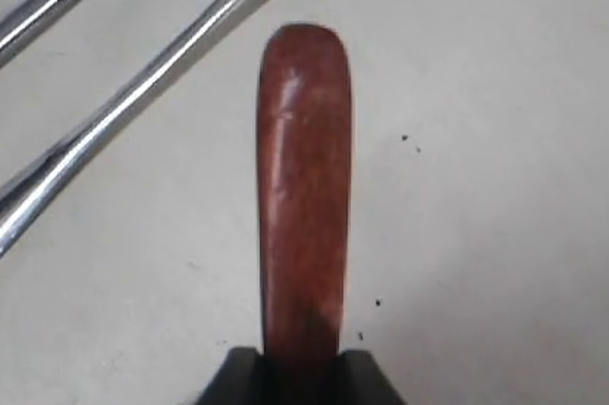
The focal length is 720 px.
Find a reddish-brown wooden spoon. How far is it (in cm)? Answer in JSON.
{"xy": [304, 99], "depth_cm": 8.6}
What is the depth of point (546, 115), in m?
0.186
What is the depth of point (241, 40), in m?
0.203
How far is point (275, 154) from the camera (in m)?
0.090
